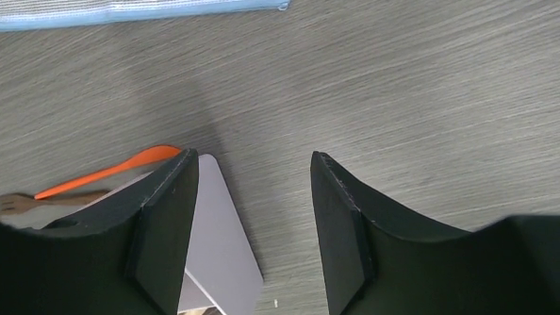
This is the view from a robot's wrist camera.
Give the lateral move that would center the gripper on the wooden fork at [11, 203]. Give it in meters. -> Roughly 0.283 m left for the wooden fork at [11, 203].
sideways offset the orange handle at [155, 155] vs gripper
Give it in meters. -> Roughly 0.100 m left for the orange handle at [155, 155].
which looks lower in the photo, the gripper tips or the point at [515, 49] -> The gripper tips are lower in the photo.
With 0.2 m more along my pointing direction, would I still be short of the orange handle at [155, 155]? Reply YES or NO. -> NO
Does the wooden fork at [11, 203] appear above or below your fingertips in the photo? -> In the photo, the wooden fork at [11, 203] is below the fingertips.
